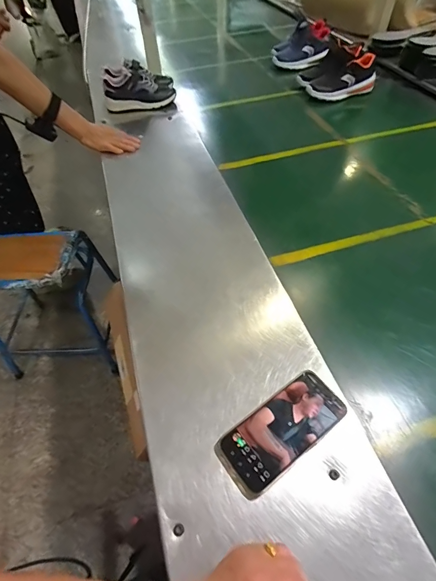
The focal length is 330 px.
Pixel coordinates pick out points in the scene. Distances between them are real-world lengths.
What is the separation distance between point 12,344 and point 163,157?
956mm

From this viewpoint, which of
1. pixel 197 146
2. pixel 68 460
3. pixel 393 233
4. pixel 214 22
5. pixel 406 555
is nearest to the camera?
pixel 406 555

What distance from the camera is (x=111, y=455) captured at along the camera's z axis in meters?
1.034

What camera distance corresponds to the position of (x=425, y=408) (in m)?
0.463

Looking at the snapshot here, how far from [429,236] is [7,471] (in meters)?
1.285

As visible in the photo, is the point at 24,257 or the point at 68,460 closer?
the point at 24,257

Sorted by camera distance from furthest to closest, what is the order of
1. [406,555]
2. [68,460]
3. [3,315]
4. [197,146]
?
[3,315], [68,460], [197,146], [406,555]

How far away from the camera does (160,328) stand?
2.289 feet

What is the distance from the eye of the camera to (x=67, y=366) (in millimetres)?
1188

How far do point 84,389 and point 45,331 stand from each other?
0.938 feet

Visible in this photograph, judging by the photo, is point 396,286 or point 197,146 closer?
point 396,286

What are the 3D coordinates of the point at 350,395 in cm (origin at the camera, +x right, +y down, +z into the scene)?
(19.0, 15.1, 47.6)

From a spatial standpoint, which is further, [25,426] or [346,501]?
[25,426]

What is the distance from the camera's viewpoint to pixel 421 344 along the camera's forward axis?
52.2 centimetres

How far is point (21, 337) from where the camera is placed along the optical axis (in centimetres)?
126.8

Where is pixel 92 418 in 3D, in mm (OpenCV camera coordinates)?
(-420, 427, 1108)

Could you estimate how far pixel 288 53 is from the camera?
3.840 feet

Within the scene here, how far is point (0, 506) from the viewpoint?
0.950 m

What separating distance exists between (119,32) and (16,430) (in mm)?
2409

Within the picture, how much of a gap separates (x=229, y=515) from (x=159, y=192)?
0.621 metres

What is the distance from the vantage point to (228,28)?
2.028m

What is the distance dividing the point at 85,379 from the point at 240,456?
3.089ft

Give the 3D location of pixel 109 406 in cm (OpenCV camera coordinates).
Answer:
(-36.4, 39.2, 111.5)
